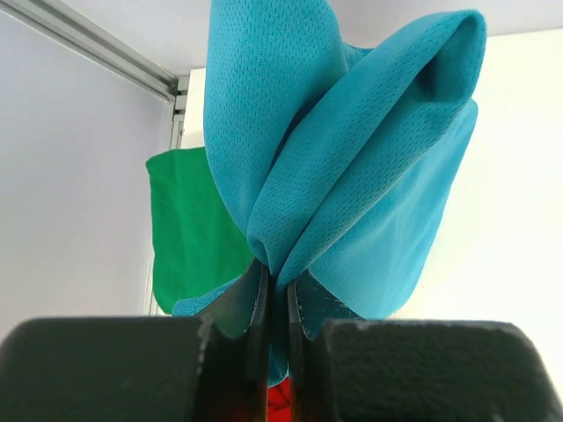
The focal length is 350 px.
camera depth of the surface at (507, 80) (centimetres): 33
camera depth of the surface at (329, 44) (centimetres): 10
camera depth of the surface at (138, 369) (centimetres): 3
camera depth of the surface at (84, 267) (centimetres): 45
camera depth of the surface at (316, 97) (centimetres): 11
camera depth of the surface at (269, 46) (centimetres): 10
